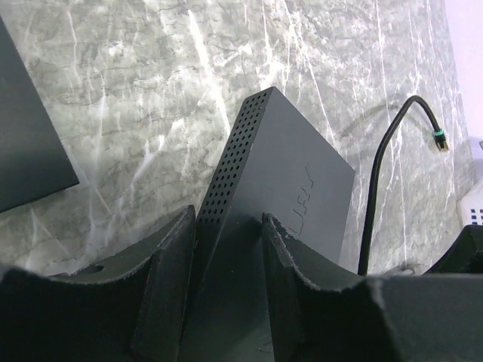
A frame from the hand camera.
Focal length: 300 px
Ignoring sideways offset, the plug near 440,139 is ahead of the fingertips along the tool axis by 0.25 m.
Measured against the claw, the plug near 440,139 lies right.
